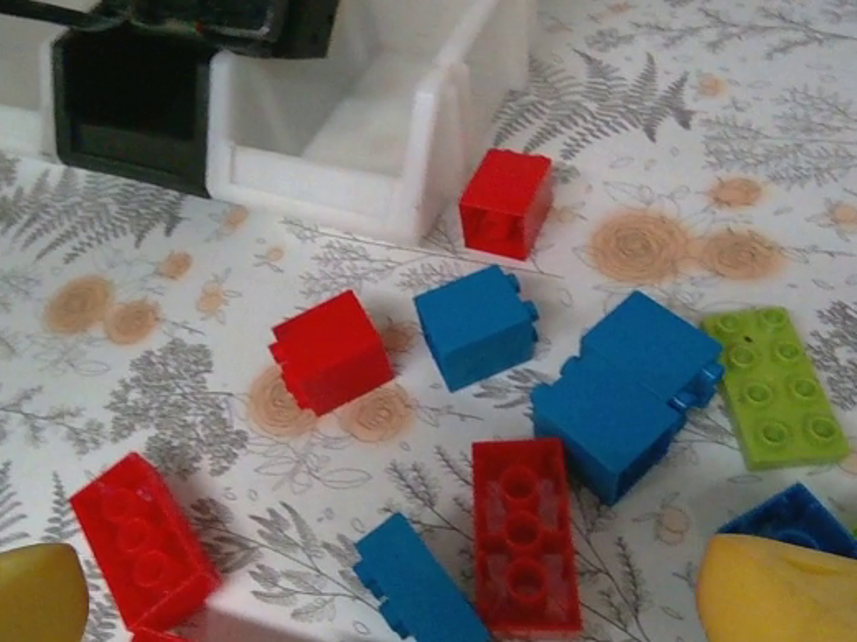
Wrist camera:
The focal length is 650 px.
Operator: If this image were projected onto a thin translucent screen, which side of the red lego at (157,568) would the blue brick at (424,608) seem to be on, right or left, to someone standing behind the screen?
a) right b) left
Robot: b
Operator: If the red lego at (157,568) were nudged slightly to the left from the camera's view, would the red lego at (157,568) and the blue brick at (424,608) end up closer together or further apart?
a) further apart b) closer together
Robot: a
